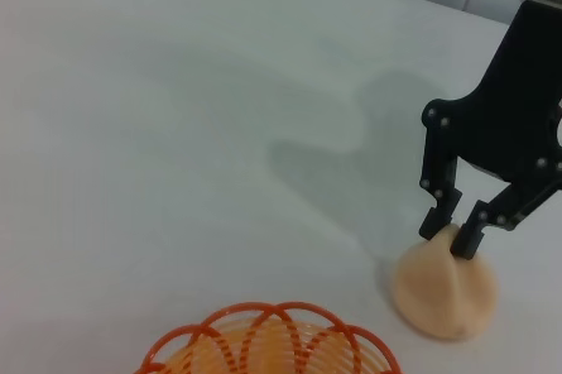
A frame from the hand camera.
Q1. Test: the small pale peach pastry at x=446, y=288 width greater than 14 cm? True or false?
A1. False.

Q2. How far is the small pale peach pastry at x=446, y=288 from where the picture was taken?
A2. 438 mm.

